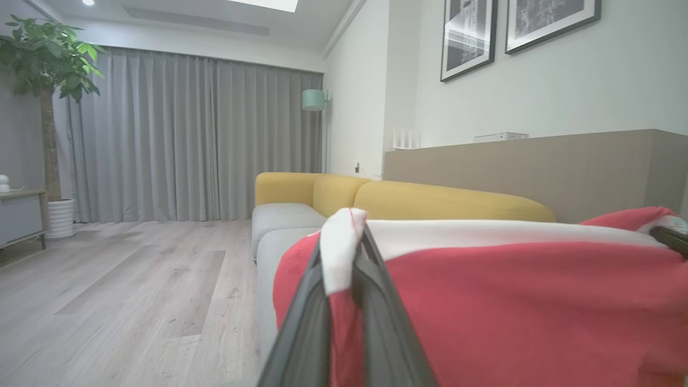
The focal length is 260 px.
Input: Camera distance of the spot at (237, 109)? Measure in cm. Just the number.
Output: 344
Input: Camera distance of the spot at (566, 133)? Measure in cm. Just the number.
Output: 106
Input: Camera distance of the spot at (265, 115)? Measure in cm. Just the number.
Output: 356
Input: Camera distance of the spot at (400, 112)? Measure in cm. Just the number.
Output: 205
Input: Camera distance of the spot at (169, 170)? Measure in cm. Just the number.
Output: 326
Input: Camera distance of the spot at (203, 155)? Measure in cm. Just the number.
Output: 338
